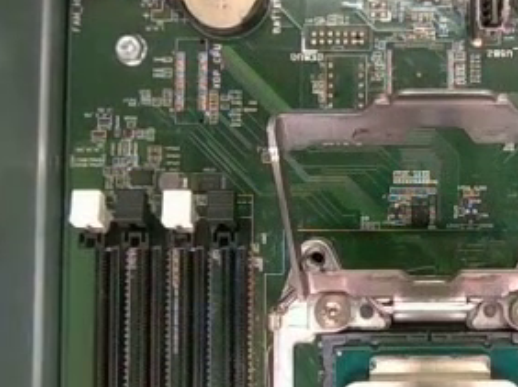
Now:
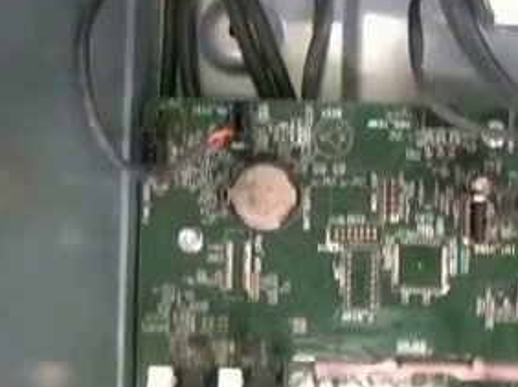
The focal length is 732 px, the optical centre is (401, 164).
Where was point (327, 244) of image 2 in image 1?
[303, 52]
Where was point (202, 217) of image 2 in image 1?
[147, 23]
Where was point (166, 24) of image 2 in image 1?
out of view
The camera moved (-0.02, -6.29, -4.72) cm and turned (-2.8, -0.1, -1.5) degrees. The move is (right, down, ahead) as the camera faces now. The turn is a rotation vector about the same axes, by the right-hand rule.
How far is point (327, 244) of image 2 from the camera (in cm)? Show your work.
In image 1: (303, 52)
Lens distortion: small
With the camera's turn undone = (303, 52) rotated by (2.8, 0.1, 1.5) degrees = (307, 13)
Shift in y = 13 − 244 = -231 px
Pixels from centre = 13 − 164 = -151 px
Depth = (focal length × move down − pixels from centre × move ahead) ÷ shift = (732 × (-6.29) − (-151) × (-4.72)) ÷ (-231) = (-4604.28 − 712.72) ÷ (-231) = -5317 ÷ (-231) = 23.0 cm
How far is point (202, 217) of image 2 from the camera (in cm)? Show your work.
In image 1: (147, 23)
Lens distortion: small
With the camera's turn undone = (147, 23) rotated by (2.8, 0.1, 1.5) degrees = (150, -21)
Shift in y = -21 − 217 = -238 px
Pixels from centre = -21 − 164 = -185 px
Depth = (focal length × move down − pixels from centre × move ahead) ÷ shift = (732 × (-6.29) − (-185) × (-4.72)) ÷ (-238) = (-4604.28 − 873.2) ÷ (-238) = -5477.48 ÷ (-238) = 23.0 cm
